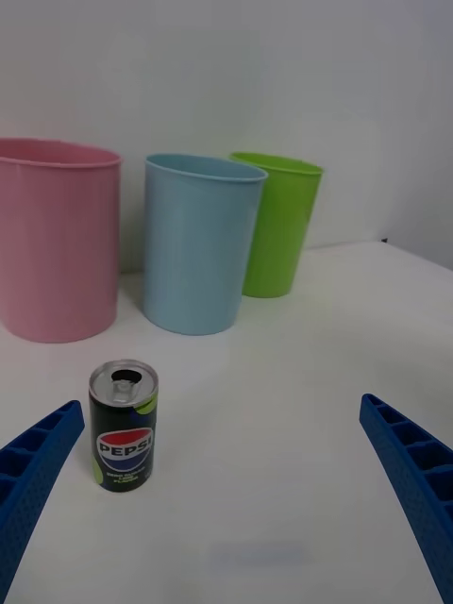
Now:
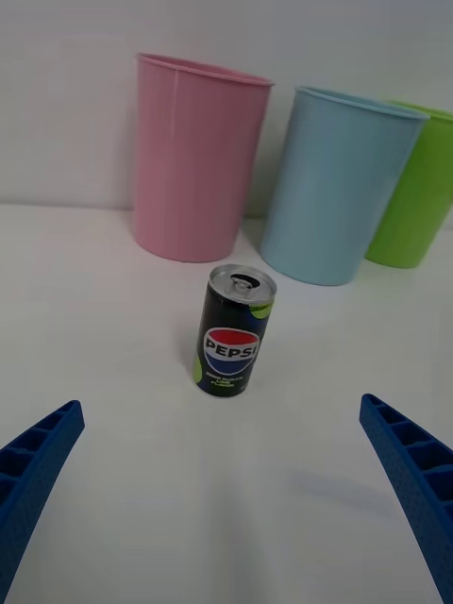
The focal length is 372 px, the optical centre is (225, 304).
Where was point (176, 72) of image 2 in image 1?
[17, 166]
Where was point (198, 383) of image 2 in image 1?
[101, 484]
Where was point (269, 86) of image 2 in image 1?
[117, 164]
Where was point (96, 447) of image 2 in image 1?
out of view
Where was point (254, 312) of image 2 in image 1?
[140, 410]
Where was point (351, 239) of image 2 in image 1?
[225, 289]
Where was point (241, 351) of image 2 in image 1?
[136, 446]
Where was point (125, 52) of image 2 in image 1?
out of view
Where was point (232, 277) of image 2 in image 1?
[113, 378]
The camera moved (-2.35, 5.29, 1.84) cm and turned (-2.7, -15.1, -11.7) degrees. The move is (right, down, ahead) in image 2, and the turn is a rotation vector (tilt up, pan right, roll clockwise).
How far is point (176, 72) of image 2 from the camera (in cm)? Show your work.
Match in image 1: (17, 166)
Lens distortion: small
Without the rotation = (17, 166) rotated by (2.7, 15.1, 11.7) degrees = (159, 132)
Shift in y = 132 - 72 = 60 px
Pixels from centre = 132 - 304 = -172 px
Depth = (focal length * move down - pixels from centre * move ahead) / shift = (372 * 5.29 - (-172) * 1.84) / 60 = (1967.88 - (-316.48)) / 60 = 2284.36 / 60 = 38.1 cm
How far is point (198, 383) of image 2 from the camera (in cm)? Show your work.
Match in image 1: (101, 484)
Lens distortion: small
Without the rotation = (101, 484) rotated by (2.7, 15.1, 11.7) degrees = (175, 436)
Shift in y = 436 - 383 = 53 px
Pixels from centre = 436 - 304 = 132 px
Depth = (focal length * move down - pixels from centre * move ahead) / shift = (372 * 5.29 - 132 * 1.84) / 53 = (1967.88 - 242.88) / 53 = 1725 / 53 = 32.5 cm
